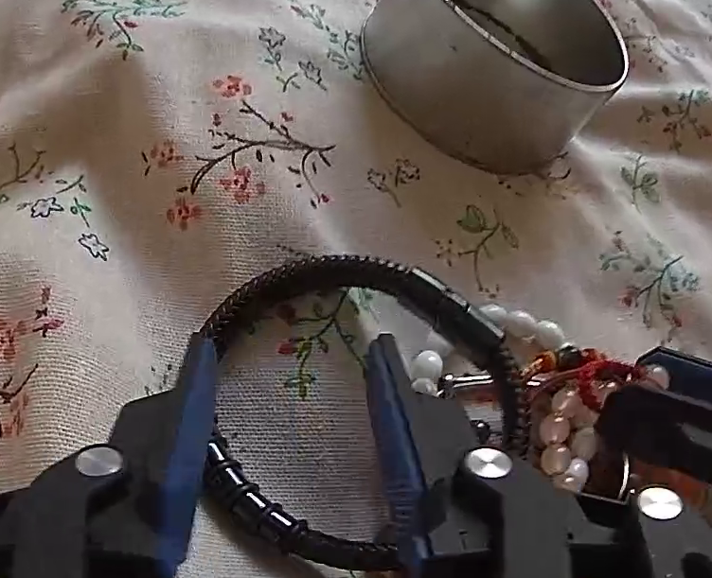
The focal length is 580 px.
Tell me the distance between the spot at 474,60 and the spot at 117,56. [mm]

110 mm

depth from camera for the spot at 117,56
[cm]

15.4 cm

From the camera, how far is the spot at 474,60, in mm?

169 mm

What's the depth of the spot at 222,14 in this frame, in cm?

18.3 cm

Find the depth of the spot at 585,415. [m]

0.143 m

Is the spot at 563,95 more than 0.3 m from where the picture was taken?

No

